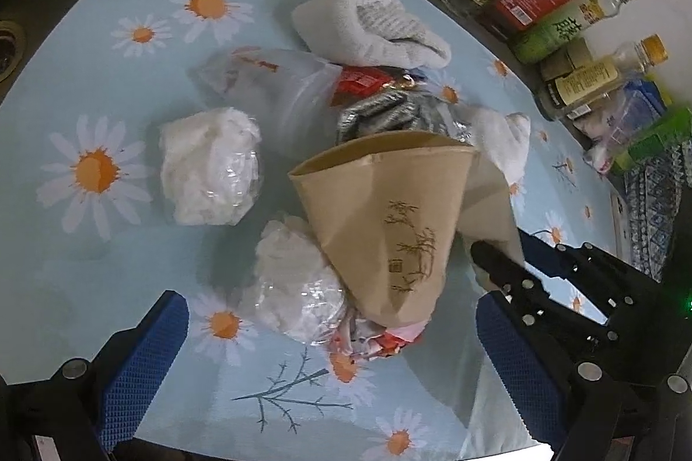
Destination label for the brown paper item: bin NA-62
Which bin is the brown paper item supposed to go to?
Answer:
Bin NA-62
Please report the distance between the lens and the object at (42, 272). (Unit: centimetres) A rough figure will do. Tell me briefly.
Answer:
13 centimetres from the camera.
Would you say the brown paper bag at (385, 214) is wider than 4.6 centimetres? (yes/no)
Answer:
yes
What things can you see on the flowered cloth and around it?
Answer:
Brown paper cup or bag, clear plastic-wrapped white bundles, crumpled wrappers, white cloth, bottles, keyboard
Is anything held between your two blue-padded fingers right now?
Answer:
No, the fingers are wide open and nothing appears to be gripped between them.
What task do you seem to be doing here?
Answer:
It looks like I am tidying or sorting a pile of crumpled wrappers and packaging on a table.
